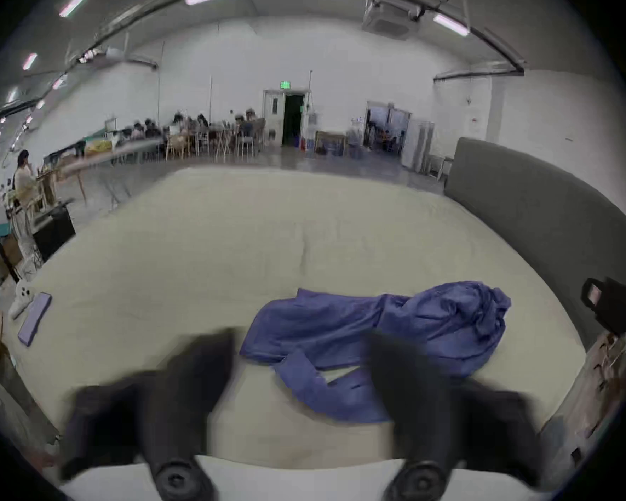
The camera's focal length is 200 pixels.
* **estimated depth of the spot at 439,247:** 0.6 meters
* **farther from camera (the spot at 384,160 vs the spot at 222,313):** the spot at 384,160
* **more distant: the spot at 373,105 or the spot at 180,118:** the spot at 373,105
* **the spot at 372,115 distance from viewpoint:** 6.0 meters
